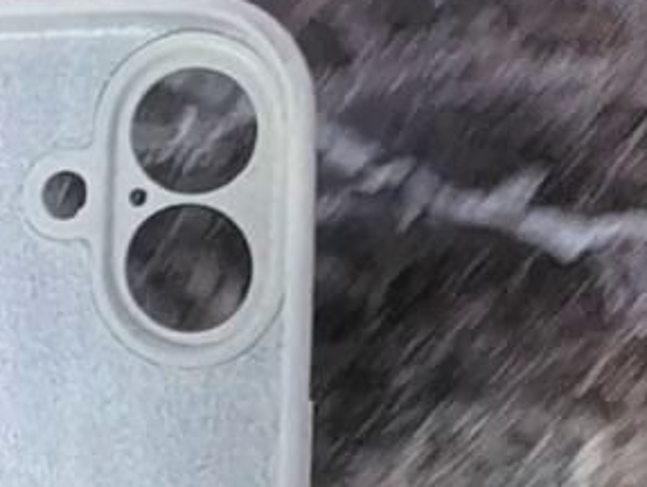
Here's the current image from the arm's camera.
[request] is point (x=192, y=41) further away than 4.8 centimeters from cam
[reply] Yes.
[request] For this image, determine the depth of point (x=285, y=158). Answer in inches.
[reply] That's 3.7 inches.
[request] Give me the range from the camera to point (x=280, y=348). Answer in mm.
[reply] About 95 millimeters from the camera.
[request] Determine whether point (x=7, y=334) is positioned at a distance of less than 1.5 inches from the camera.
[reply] No.
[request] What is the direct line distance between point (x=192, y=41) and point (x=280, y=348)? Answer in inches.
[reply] Close to 1.6 inches.
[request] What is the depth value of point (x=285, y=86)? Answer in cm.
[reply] Somewhere near 9.3 centimeters.
